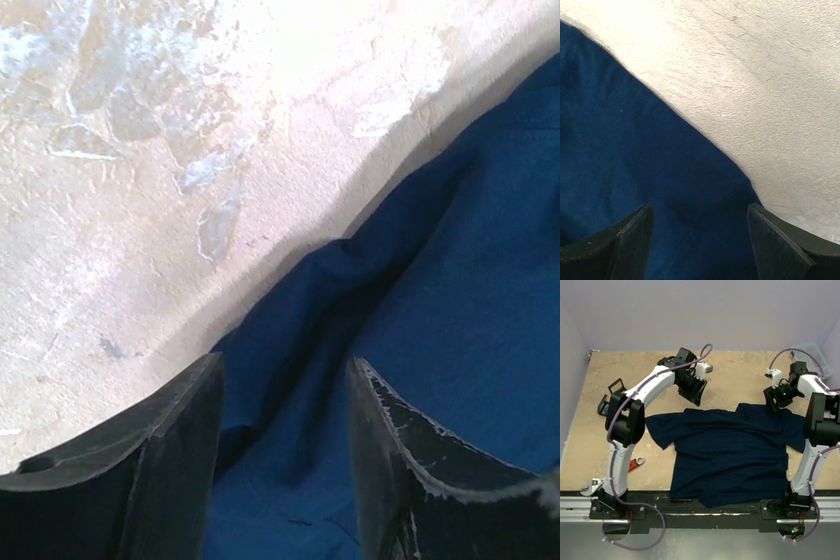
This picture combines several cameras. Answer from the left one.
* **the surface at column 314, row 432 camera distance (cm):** 20
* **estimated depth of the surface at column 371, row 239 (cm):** 20
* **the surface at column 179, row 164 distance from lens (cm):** 18
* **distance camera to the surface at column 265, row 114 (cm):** 18
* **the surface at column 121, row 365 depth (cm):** 20
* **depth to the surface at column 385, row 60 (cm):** 18
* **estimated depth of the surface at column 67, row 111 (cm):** 17
